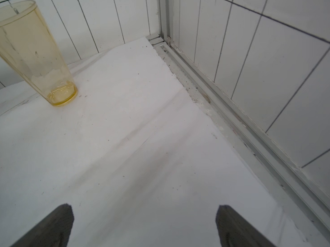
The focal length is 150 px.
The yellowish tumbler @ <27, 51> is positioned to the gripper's left.
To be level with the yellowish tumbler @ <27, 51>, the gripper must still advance 169 mm.
